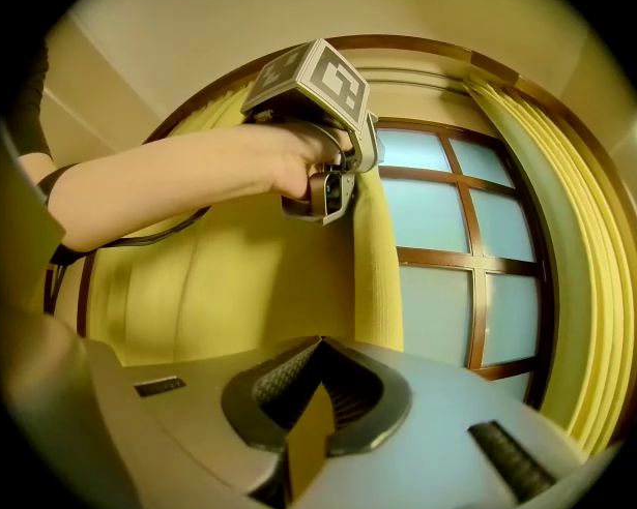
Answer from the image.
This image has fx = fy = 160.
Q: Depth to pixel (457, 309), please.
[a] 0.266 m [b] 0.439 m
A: a
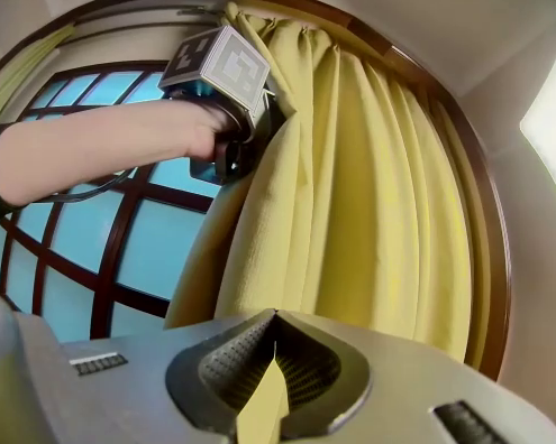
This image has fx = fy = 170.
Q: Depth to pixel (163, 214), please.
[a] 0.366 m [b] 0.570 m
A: a
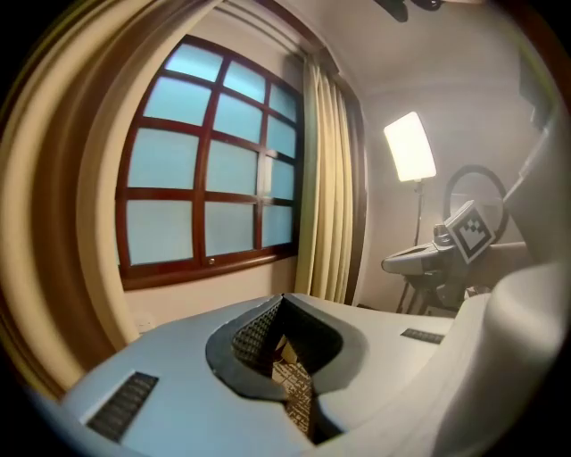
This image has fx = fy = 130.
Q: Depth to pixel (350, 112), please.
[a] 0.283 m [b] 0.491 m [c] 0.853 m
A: c
